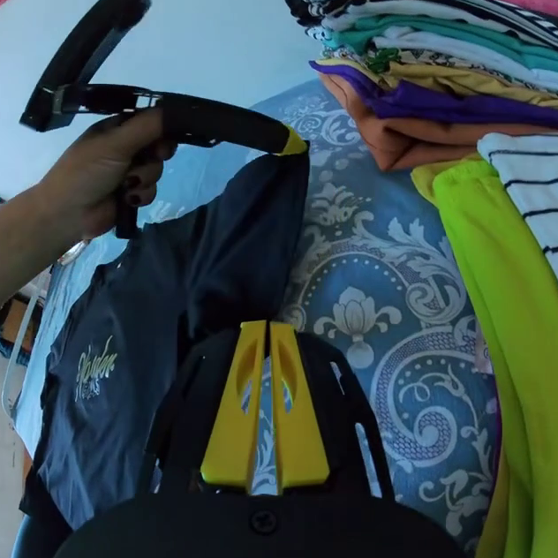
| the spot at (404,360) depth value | 17 cm |
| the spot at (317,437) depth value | 6 cm |
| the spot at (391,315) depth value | 19 cm |
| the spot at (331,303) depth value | 22 cm |
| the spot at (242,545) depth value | 3 cm |
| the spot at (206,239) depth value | 38 cm |
